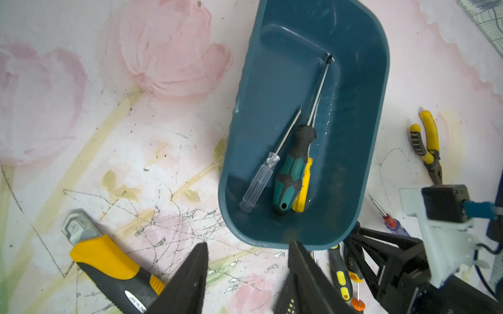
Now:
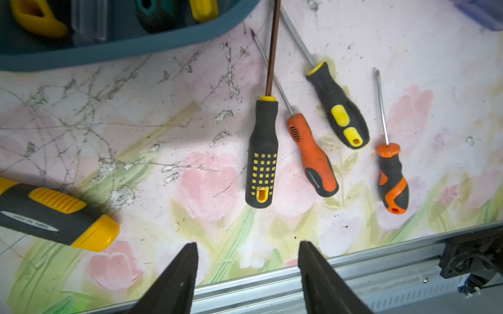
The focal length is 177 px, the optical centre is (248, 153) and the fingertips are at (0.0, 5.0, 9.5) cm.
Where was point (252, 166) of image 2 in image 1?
[288, 306]
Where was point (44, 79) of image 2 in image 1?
[200, 205]
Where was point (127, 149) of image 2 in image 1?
[217, 259]
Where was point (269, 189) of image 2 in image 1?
out of view
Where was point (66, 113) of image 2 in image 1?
[198, 227]
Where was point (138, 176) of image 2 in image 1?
[212, 281]
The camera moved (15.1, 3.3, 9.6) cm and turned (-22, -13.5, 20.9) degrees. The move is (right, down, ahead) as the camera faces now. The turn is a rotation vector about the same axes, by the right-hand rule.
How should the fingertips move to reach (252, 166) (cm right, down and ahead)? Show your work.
Match in image 1: (288, 306)
Lens distortion: small
Without the rotation = (288, 306) rotated by (22, 13.5, -20.9) degrees = (359, 197)
Parallax in x = 359 - 252 = 107 px
Pixels from centre = 359 - 248 = 111 px
Depth = (focal length · move right - pixels from centre · move ahead) / parallax = (177 · 15.1 - 111 · 9.6) / 107 = (2672.7 - 1065.6) / 107 = 1607.1 / 107 = 15.0 cm
Right of the camera = (x - centre x) · depth / focal length = (252 - 248) · 15.0 / 177 = 0.3 cm
Down from the camera = (y - centre y) · depth / focal length = (166 - 153) · 15.0 / 177 = 1.1 cm
From the fingertips = (right, down, depth) - fingertips = (0.3, 1.1, 15.0) - (0.0, 5.0, 9.5) = (0.3, -3.9, 5.5) cm
Between the fingers? no
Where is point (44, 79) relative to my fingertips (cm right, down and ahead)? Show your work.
Match in image 1: (200, 205)
Lens distortion: small
Without the rotation = (200, 205) rotated by (22, 13.5, -20.9) degrees = (252, 142)
Parallax in x = 252 - 44 = 208 px
Pixels from centre = 252 - 248 = 4 px
Depth = (focal length · move right - pixels from centre · move ahead) / parallax = (177 · 15.1 - 4 · 9.6) / 208 = (2672.7 - 38.4) / 208 = 2634.3 / 208 = 12.7 cm
Right of the camera ≈ -14.7 cm
Down from the camera ≈ -4.9 cm
From the fingertips = (right, down, depth) - fingertips = (-14.7, -4.9, 12.7) - (0.0, 5.0, 9.5) = (-14.7, -9.9, 3.2) cm
Between the fingers? no
